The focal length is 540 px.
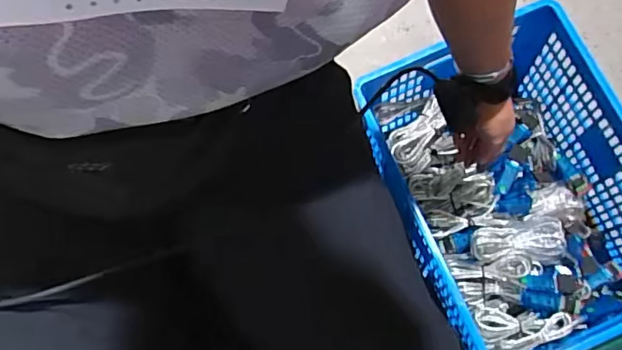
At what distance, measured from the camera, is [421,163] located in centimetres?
92.1

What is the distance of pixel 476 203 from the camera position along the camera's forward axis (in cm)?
90.1

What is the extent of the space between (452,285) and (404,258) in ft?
0.852

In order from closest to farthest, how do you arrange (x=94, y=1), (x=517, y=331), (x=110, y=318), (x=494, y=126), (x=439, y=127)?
(x=94, y=1) < (x=110, y=318) < (x=494, y=126) < (x=517, y=331) < (x=439, y=127)

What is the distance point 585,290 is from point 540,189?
0.206 metres

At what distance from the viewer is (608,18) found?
118.0 centimetres

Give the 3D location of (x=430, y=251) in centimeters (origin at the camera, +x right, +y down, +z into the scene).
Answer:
(17.1, 10.9, 75.0)

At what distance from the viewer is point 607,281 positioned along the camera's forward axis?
876 mm

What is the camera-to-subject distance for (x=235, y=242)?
56.3cm

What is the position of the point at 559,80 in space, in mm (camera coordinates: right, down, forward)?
(438, -167, 920)

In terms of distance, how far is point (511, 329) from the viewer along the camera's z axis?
0.801 m

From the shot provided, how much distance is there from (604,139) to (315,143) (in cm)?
58.3

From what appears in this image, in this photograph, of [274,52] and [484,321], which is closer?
[274,52]

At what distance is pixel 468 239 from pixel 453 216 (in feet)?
0.154

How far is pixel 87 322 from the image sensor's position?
1.488ft

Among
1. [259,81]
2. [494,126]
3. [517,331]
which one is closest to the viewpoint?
[259,81]

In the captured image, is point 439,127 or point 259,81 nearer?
point 259,81

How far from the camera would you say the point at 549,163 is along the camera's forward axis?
3.120 ft

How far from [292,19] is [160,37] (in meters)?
0.064

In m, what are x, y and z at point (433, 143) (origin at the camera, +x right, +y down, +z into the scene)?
(0.213, -0.055, 0.921)

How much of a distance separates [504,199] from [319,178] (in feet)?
1.669

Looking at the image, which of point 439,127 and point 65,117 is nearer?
point 65,117

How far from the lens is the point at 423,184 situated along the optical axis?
897mm
